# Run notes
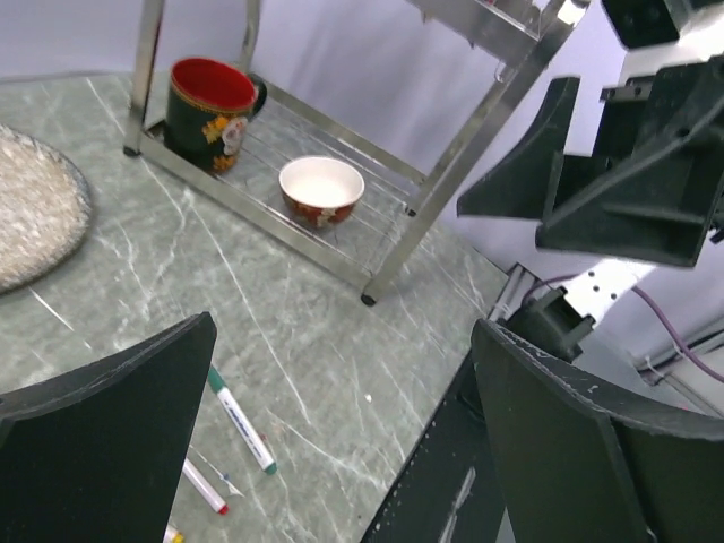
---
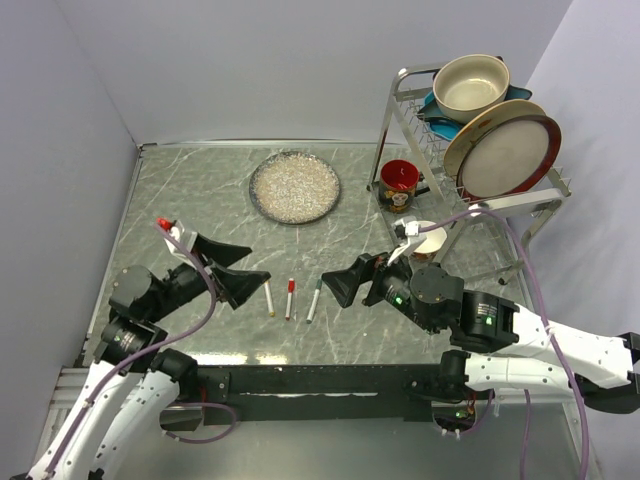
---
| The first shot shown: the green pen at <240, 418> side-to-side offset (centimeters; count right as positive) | -11 |
